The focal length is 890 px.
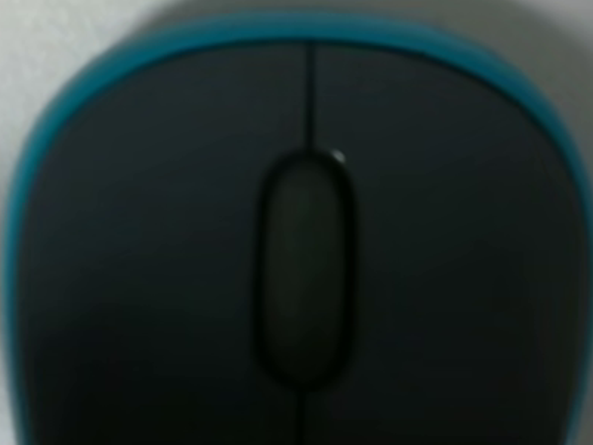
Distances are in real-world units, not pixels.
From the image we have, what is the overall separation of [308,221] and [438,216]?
0.01 m

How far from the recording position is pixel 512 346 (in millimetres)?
90

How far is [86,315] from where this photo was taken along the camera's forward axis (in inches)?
3.42

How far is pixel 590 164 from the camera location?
0.11 m

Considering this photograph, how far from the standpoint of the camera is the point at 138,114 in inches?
3.44

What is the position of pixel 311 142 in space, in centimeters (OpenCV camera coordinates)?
(0.1, -0.8, 8.8)

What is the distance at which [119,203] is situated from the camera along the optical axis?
8.7cm

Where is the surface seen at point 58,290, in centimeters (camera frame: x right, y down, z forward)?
(-2.4, 0.7, 8.7)

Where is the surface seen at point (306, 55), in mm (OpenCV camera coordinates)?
(1, -16, 88)

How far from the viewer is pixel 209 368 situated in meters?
0.09

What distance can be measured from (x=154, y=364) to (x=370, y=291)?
0.89 inches

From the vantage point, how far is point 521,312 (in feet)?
0.30

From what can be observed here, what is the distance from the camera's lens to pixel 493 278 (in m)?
0.09

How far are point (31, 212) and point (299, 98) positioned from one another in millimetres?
29

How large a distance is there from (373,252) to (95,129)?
30mm

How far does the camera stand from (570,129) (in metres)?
0.10

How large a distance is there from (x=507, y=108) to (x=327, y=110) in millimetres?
18
